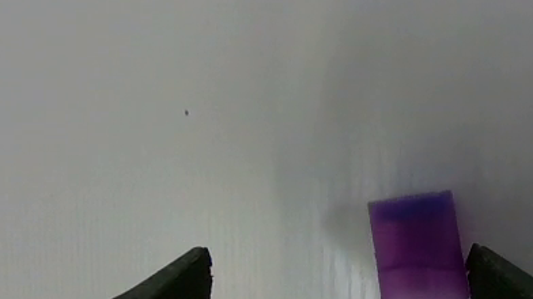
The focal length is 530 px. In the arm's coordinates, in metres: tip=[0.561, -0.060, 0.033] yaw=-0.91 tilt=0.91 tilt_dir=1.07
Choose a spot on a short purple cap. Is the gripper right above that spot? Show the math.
Short purple cap: pixel (416, 235)
Going straight down, the gripper lands at: (372, 250)
Error right in the image ≈ 0.020 m
Error up in the image ≈ 0.008 m
Image right, in the arm's axes = (cos(yaw), sin(yaw)) = (cos(-0.91), sin(-0.91)) = (0.614, -0.790)
Image up, in the arm's axes = (-sin(yaw), cos(yaw)) = (0.790, 0.614)
Move = error right * image right + error up * image up = 0.020 * (0.614, -0.790) + 0.008 * (0.790, 0.614) = (0.019, -0.011) m
New position = tip + move = (0.561, -0.060) + (0.019, -0.011) = (0.580, -0.071) m
Length of the move = sqrt(0.019^2 + (-0.011)^2) = 0.022 m
Lined up (within 0.02 m)? 0.022 >= 0.02, so no
